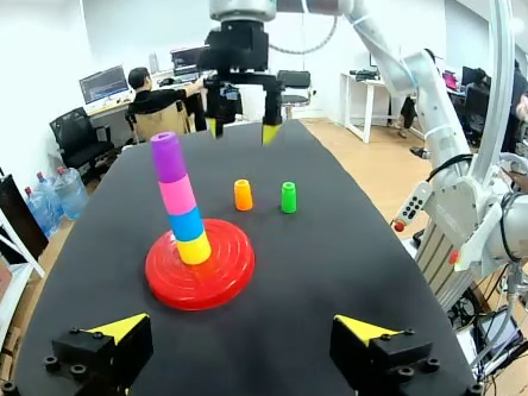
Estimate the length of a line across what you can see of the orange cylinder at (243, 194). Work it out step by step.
Physical size ≈ 6.0 cm
Endpoints: (243, 180), (243, 211)
Apparent size = 211 − 180 = 31 px
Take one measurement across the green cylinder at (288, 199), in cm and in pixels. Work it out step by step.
Physical size ≈ 5.8 cm
Endpoints: (288, 182), (288, 213)
Apparent size = 213 − 182 = 31 px
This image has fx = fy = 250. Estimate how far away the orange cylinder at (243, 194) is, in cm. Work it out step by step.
Distance = focal length × physical size / apparent size = 250 × 6.0 / 31 = 48.4 cm
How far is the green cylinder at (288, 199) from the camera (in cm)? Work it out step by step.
Distance = focal length × physical size / apparent size = 250 × 5.8 / 31 = 46.8 cm
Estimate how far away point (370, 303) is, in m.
0.298
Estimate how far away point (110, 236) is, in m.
0.475
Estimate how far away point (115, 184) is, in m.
0.659
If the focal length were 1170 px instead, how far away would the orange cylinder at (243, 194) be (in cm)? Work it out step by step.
Distance = focal length × physical size / apparent size = 1170 × 6.0 / 31 = 226.5 cm
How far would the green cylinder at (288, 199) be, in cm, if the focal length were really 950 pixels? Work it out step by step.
Distance = focal length × physical size / apparent size = 950 × 5.8 / 31 = 177.7 cm
